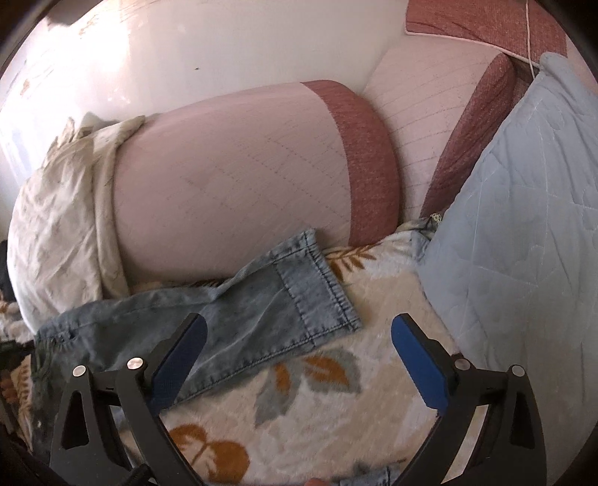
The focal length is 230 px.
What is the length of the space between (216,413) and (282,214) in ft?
0.83

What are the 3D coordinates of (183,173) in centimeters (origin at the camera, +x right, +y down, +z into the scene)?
(-14.5, -9.7, 25.6)

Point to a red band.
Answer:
(372,168)

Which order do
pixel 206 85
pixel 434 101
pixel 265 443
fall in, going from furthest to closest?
pixel 206 85 > pixel 434 101 > pixel 265 443

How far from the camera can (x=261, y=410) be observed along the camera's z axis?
0.20 m

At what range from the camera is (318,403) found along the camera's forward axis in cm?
20.0

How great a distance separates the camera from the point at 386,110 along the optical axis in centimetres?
34.0

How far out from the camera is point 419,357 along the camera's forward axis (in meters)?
0.08

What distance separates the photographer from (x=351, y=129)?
28.4cm

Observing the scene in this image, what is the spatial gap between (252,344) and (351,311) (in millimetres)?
122

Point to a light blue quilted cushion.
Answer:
(523, 224)

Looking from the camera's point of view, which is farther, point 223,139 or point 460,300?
point 223,139

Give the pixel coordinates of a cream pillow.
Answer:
(56, 224)

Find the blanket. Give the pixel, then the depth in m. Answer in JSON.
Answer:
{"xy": [337, 403], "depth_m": 0.198}

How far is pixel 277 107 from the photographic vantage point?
282 mm

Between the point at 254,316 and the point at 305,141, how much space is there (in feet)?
0.74

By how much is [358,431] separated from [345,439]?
0.051 feet

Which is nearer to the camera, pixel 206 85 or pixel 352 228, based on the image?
pixel 352 228

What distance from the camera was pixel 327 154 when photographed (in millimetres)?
275

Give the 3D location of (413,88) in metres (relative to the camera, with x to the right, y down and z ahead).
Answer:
(0.196, -0.272, 0.279)

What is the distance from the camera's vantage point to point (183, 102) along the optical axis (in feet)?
1.24
